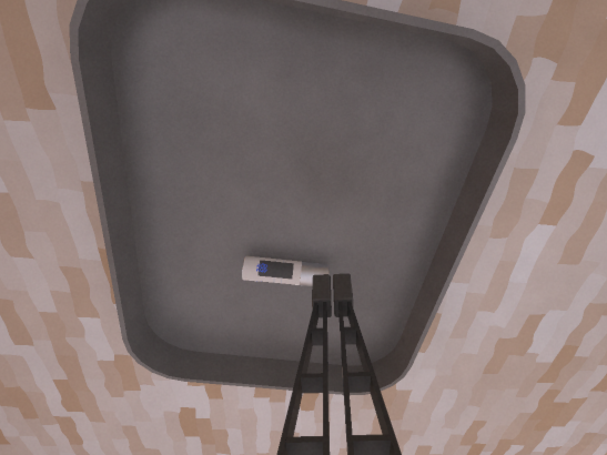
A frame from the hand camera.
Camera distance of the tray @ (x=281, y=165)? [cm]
16.7 centimeters
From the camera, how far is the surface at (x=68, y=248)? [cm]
20.0 centimeters
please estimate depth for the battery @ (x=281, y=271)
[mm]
184 millimeters
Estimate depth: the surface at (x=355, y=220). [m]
0.181 meters
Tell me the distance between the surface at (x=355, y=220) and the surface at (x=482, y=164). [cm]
7.1 centimeters
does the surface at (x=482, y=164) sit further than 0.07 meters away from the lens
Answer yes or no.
Yes
